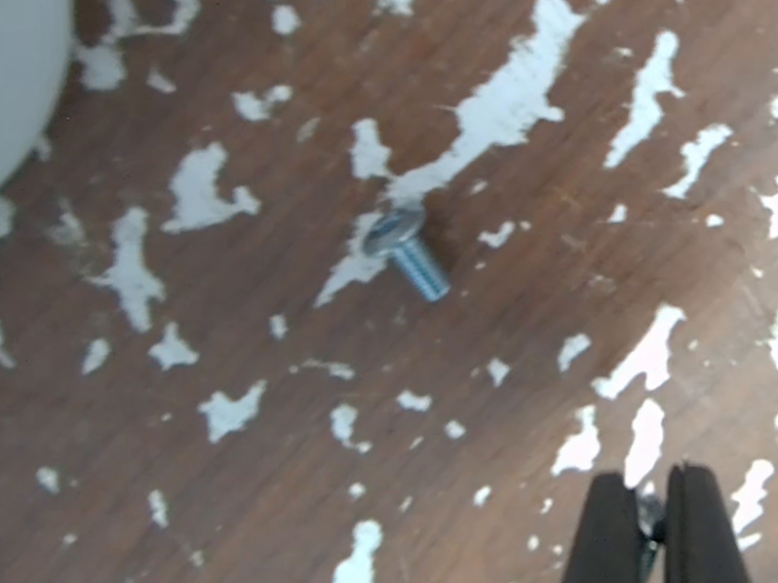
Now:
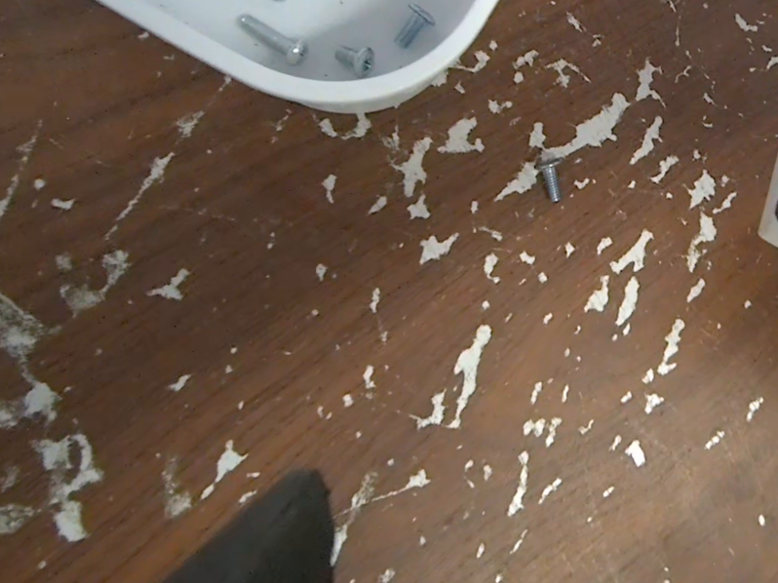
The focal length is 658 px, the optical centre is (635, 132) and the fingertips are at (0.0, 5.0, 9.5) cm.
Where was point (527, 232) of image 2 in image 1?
[403, 355]
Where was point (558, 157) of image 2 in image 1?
[428, 190]
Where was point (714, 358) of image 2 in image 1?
out of view
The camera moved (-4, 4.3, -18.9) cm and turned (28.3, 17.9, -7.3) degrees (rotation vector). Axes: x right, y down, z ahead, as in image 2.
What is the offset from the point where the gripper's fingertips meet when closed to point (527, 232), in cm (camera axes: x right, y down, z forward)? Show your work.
Same point in image 1: (403, 355)
Lens distortion: small
Corrected for the turn = (403, 355) rotated by (-28.3, -17.9, 7.3) degrees = (-132, 899)
Parallax in y = 899 − 232 = 667 px
Pixels from centre = 899 − 132 = 767 px
Depth = (focal length × move down − pixels from centre × move ahead) / parallax = (658 × 4.3 − 767 × (-18.9)) / 667 = (2829.4 − (-14496.3)) / 667 = 17325.7 / 667 = 26.0 cm
Right of the camera ≈ -4.3 cm
Down from the camera ≈ 3.7 cm
From the fingertips = (right, down, depth) − fingertips = (-4.3, 3.7, 26.0) − (0.0, 5.0, 9.5) = (-4.3, -1.3, 16.5) cm
If I closed now, would that point be between the fingertips? no
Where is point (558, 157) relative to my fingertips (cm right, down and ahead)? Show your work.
Same point in image 1: (428, 190)
Lens distortion: small
Corrected for the turn = (428, 190) rotated by (-28.3, -17.9, 7.3) degrees = (54, 560)
Parallax in x = 54 − 558 = -504 px
Pixels from centre = 54 − 635 = -581 px
Depth = (focal length × move right − pixels from centre × move ahead) / parallax = (658 × (-4) − (-581) × (-18.9)) / (-504) = (-2632 − 10980.9) / (-504) = -13612.9 / (-504) = 27.0 cm
Right of the camera = (x − centre x) × depth / focal length = (558 − 635) × 27.0 / 658 = -3.2 cm
Down from the camera = (y − centre y) × depth / focal length = (157 − 132) × 27.0 / 658 = 1.0 cm
From the fingertips = (right, down, depth) − fingertips = (-3.2, 1.0, 27.0) − (0.0, 5.0, 9.5) = (-3.2, -4.0, 17.5) cm
If I closed now, would that point be between the fingertips? no
